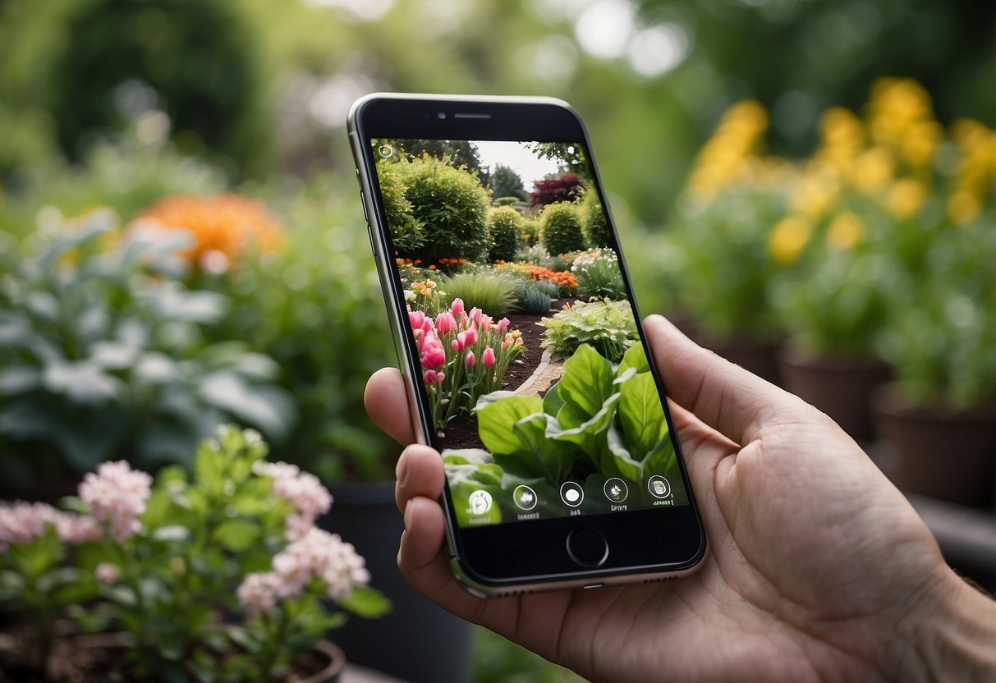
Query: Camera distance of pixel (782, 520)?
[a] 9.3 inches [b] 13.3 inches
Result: [b]
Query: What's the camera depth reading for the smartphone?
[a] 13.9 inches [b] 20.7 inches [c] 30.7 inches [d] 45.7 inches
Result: [a]
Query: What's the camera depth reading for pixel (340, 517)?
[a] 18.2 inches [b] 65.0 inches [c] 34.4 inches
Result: [a]
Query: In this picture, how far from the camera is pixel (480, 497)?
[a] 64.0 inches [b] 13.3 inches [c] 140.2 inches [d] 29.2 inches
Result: [b]
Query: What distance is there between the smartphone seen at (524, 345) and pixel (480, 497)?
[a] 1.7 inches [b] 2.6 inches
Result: [a]
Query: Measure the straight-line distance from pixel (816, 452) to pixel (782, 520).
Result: 0.8 inches.
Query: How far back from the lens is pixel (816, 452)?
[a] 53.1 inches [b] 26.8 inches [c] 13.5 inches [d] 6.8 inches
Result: [c]
